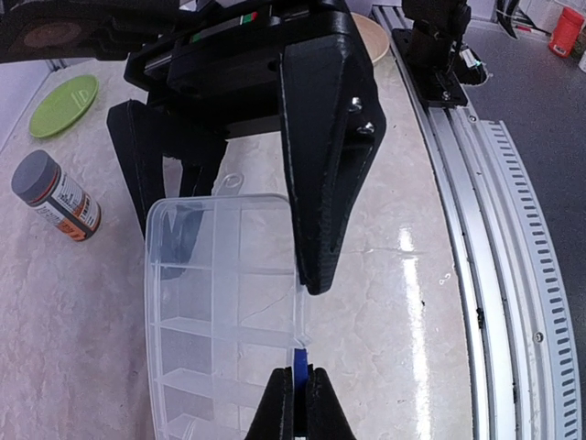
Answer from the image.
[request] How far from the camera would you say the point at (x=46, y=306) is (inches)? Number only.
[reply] 11.1
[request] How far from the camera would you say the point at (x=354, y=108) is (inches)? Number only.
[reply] 3.9
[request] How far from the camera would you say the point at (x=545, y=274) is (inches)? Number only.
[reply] 10.3
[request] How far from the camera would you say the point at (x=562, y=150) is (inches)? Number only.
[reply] 13.3
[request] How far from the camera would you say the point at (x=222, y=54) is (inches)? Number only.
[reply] 3.7
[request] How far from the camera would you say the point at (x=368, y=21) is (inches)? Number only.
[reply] 17.7
